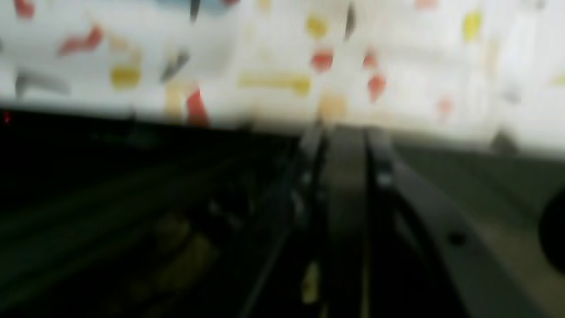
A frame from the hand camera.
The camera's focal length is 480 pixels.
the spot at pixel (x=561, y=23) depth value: 17.0 centimetres
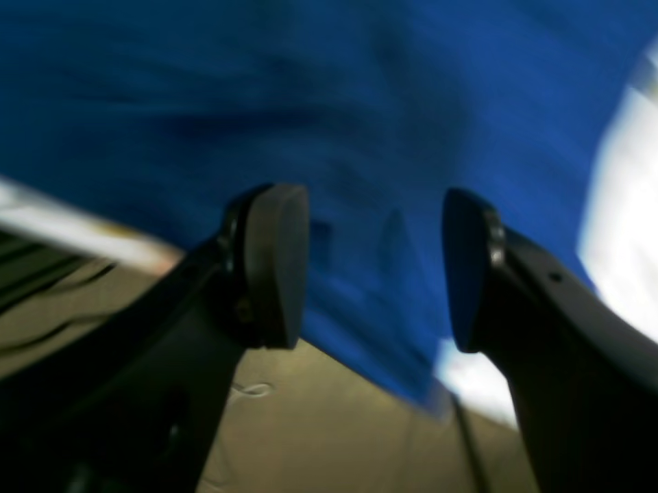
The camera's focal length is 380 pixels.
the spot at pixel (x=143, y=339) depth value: 6.4 centimetres
